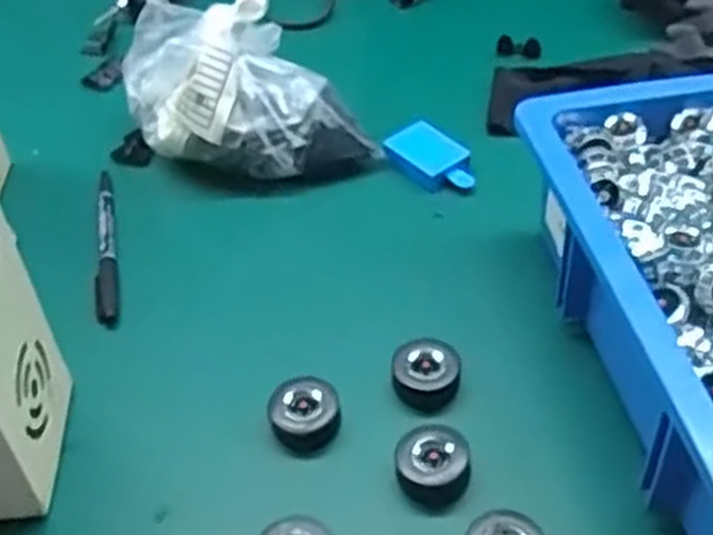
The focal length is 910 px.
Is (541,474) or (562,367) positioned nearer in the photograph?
(541,474)

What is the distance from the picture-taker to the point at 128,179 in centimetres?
63.4

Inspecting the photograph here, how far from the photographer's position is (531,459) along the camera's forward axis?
46.8 cm

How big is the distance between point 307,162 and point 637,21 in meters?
0.352

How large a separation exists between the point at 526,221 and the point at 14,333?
31.9 cm

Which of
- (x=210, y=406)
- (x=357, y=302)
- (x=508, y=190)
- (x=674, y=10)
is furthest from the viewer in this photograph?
(x=674, y=10)

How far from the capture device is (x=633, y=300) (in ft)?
1.370

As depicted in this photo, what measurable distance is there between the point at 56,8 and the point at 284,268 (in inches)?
16.37

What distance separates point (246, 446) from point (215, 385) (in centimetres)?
4.6

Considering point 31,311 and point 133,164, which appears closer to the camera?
point 31,311

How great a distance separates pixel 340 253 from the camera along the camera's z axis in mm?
585

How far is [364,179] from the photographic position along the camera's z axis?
2.070ft

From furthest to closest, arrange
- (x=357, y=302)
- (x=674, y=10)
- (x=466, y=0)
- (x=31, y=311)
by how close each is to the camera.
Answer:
(x=466, y=0)
(x=674, y=10)
(x=357, y=302)
(x=31, y=311)

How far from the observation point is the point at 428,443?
460mm

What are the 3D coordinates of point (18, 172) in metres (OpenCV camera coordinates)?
(-0.235, -0.066, 0.643)

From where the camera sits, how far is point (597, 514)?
0.441 meters

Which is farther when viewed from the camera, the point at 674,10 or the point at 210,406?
the point at 674,10

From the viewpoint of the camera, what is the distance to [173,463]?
0.473 meters

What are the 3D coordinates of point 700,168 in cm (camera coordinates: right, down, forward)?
(19.1, -5.5, 49.9)

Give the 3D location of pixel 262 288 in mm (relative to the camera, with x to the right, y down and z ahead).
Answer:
(-58, 13, 564)

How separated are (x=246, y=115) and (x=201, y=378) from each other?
186 millimetres

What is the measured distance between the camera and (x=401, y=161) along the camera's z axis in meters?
0.628

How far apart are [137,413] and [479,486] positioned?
186mm
